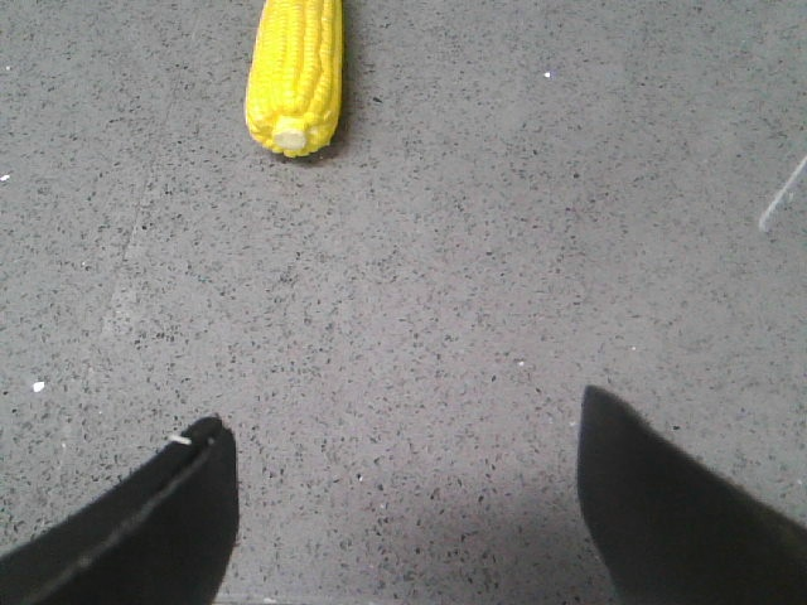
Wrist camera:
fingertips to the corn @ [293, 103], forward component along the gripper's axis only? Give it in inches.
9.0

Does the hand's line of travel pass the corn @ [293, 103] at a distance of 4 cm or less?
no

